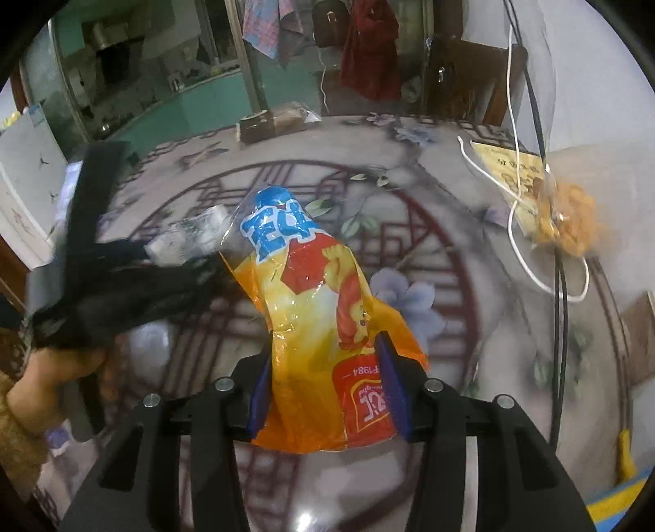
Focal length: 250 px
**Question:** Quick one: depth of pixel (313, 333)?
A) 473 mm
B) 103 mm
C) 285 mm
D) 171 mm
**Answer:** B) 103 mm

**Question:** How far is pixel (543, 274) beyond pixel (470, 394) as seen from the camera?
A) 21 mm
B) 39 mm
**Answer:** B) 39 mm

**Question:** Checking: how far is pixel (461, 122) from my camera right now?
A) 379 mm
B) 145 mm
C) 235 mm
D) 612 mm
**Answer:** A) 379 mm

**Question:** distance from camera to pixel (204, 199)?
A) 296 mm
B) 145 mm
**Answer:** A) 296 mm

